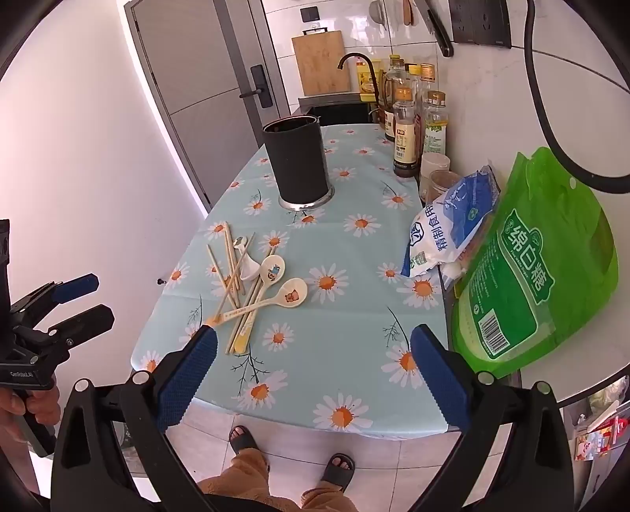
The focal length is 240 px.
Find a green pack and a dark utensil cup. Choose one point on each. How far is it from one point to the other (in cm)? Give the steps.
Green pack: pixel (502, 315), depth ≈ 16.3 cm
Dark utensil cup: pixel (294, 143), depth ≈ 36.7 cm
Offset across the image ≈ 31.6 cm
Depth offset = 36.7 - 16.3 = 20.4 cm
Straight-line distance = √(offset across the image² + depth offset²) = √(31.6² + 20.4²) = 37.6 cm
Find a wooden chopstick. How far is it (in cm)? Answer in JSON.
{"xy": [213, 258], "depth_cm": 41.8}
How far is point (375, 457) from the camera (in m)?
0.764
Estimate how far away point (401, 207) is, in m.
0.417
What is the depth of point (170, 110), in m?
1.208
